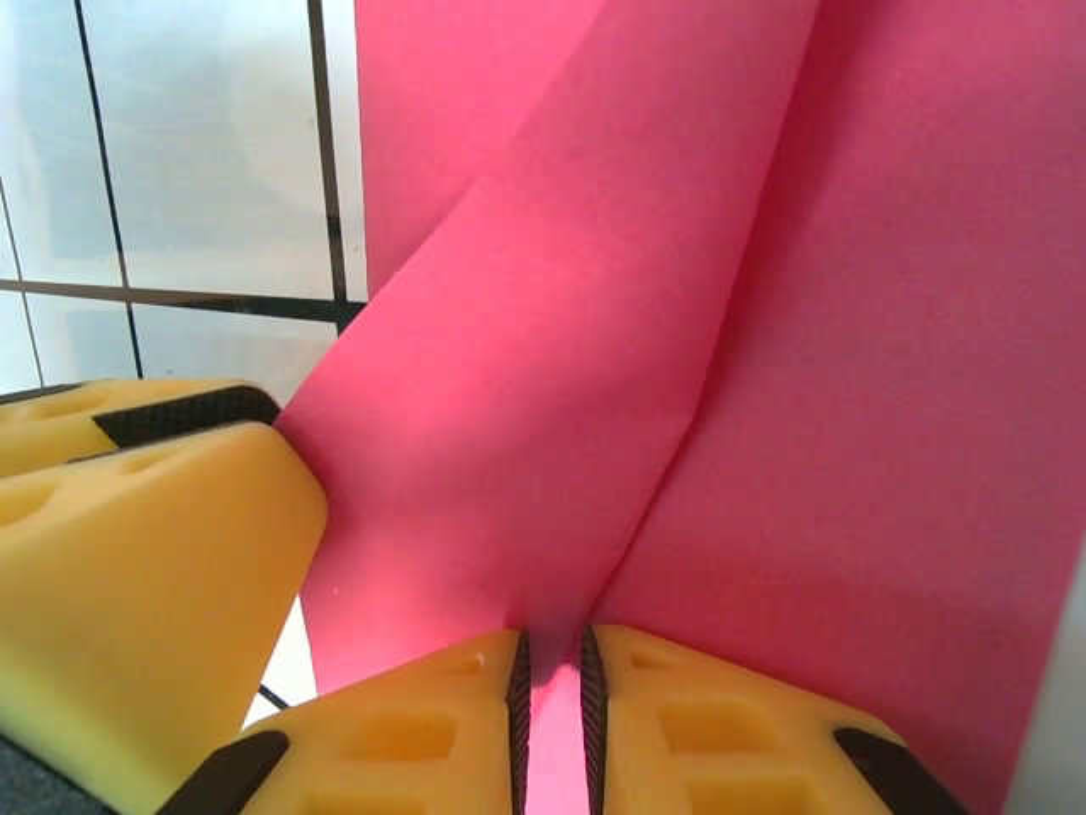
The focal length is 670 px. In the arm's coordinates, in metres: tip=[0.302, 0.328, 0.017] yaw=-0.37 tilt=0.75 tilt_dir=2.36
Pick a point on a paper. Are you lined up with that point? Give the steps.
Paper: at (857, 527)
Where the gripper would land if lowered vertically: (561, 659)
Gap right in the picture ≈ 0.037 m
Gap up in the picture ≈ 0.026 m
Picture right, in the arm's axes = (cos(yaw), sin(yaw)) = (cos(-0.37), sin(-0.37)) = (0.932, -0.362)
Picture up, in the arm's axes = (-sin(yaw), cos(yaw)) = (0.362, 0.932)
Move = gap right · picture right + gap up · picture up = 0.037 · (0.932, -0.362) + 0.026 · (0.362, 0.932) = (0.044, 0.011) m
New position = tip + move = (0.302, 0.328) + (0.044, 0.011) = (0.346, 0.339) m
Length of the move = √(0.044² + 0.011²) = 0.045 m
Lined up (within 0.02 m)? 0.045 ≥ 0.02, so no
